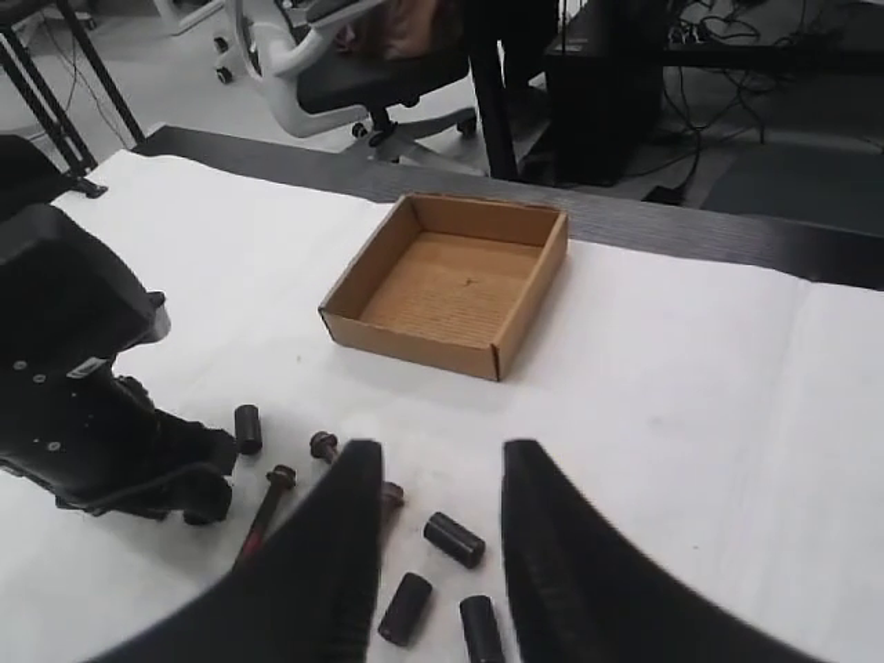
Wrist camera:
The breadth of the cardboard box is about 16.0 cm.
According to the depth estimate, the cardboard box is 56.9 cm from the camera.
